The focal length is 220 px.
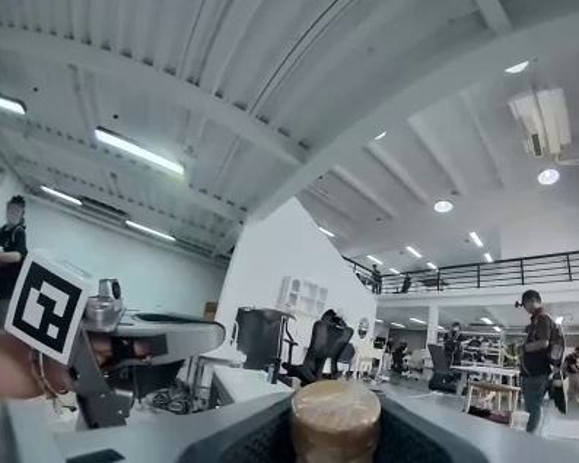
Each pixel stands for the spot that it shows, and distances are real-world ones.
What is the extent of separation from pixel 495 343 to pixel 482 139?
218.70 inches

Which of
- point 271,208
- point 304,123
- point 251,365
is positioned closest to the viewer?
point 304,123

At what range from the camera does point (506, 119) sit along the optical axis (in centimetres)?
337.8

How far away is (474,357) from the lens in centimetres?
402.5

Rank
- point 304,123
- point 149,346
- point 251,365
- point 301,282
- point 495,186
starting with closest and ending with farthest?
point 149,346 → point 304,123 → point 251,365 → point 301,282 → point 495,186

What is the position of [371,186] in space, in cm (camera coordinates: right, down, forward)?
(276.5, -165.7, 735.8)

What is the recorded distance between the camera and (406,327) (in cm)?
680.8

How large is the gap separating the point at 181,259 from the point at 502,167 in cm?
883.1

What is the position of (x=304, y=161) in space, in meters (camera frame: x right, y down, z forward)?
(0.131, -0.705, 2.231)

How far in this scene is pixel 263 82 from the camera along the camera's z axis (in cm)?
177.9

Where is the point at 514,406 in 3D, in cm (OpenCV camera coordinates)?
(146.0, 111.5, 65.9)

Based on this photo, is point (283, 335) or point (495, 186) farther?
point (495, 186)

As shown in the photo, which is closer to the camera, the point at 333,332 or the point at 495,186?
the point at 333,332

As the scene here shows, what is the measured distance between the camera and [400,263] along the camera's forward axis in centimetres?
886.1

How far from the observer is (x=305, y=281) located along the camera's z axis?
14.398 ft

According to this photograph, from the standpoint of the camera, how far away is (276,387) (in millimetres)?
1187

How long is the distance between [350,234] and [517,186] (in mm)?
6880

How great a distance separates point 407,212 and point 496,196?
3.36m

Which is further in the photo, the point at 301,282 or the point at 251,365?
the point at 301,282

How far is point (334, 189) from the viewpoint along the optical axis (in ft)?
25.48

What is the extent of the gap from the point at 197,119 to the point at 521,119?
17.673 ft

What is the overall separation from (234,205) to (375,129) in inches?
111.29

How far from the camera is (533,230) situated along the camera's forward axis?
12.574 feet
